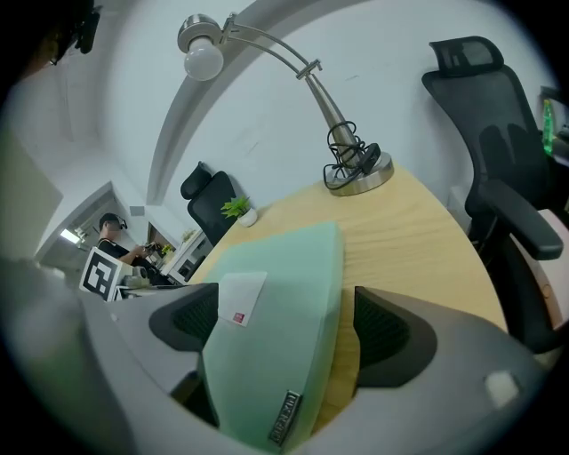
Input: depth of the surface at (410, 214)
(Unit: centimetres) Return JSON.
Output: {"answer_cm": 12.5}
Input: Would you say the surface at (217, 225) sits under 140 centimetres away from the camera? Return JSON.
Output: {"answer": true}
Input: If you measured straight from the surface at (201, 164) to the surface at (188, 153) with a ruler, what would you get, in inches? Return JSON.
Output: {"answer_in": 7.1}
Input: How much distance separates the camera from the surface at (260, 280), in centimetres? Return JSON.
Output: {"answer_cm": 12.6}
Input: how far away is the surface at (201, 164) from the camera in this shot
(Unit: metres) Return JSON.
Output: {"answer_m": 0.807}
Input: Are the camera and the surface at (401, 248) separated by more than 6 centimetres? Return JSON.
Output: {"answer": true}
